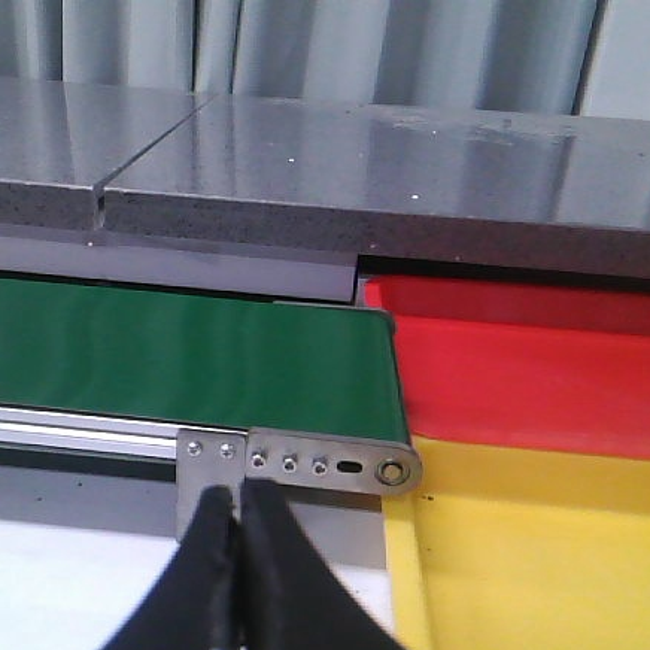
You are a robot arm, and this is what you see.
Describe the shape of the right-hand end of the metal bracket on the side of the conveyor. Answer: Rounded, like a half circle
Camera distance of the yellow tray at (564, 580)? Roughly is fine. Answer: 36 cm
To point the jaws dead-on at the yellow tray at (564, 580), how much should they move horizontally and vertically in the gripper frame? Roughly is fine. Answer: 15 cm right / 16 cm down
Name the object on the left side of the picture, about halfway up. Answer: A conveyor with a green belt
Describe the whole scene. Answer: A conveyor with a green belt and a metal side bracket is on the left, with a red tray-like object and a yellow one to its right. Behind them is a raised, speckled grey stone-like surface, with pale vertical folds or panels in the background. Dark gripper fingers show at the bottom of the picture.
